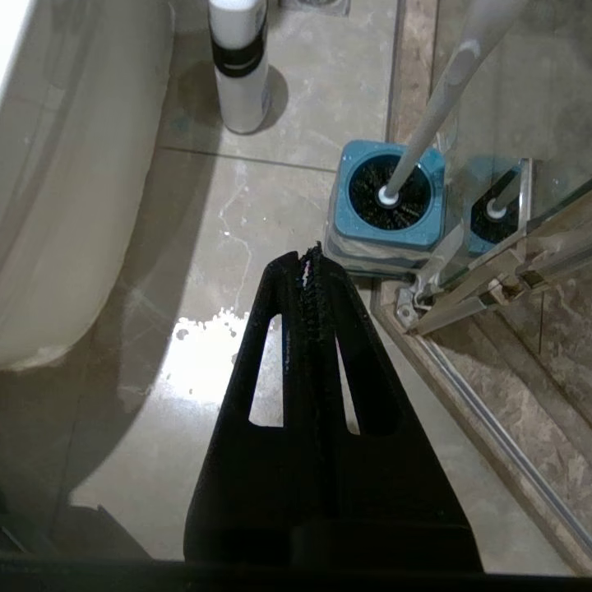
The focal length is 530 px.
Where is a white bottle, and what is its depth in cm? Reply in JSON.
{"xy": [250, 113], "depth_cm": 64.5}
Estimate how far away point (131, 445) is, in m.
0.624
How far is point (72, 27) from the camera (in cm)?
31.8
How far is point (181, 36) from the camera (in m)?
0.722
